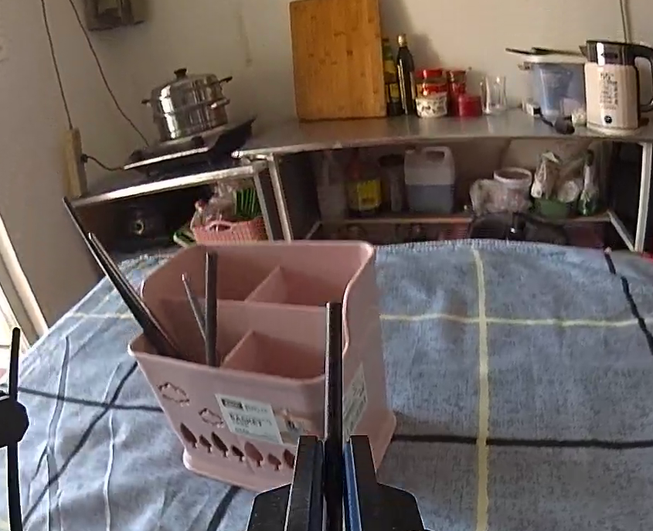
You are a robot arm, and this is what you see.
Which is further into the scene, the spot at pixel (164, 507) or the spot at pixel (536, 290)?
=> the spot at pixel (536, 290)
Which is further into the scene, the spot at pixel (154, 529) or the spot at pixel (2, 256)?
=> the spot at pixel (2, 256)
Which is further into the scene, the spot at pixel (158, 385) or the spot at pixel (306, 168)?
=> the spot at pixel (306, 168)
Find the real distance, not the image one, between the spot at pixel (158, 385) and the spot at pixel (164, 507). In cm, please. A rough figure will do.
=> 9 centimetres
